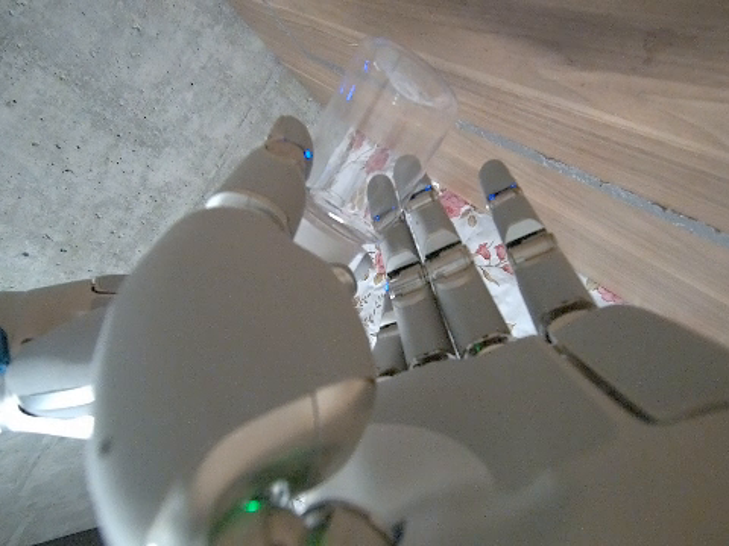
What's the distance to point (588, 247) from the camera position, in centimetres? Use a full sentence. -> Point (588, 247) lies at roughly 38.3 centimetres from the camera.
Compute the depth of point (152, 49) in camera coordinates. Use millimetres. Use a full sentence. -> Point (152, 49) is at a depth of 595 millimetres.
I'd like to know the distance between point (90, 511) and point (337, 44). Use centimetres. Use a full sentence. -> From point (90, 511) to point (337, 44) it is 151.9 centimetres.
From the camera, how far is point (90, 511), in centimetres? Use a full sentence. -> Along the camera's viewing axis, point (90, 511) is 111.2 centimetres out.
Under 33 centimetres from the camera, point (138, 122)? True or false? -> false
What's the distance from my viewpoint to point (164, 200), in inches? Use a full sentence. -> Point (164, 200) has a depth from the camera of 29.0 inches.
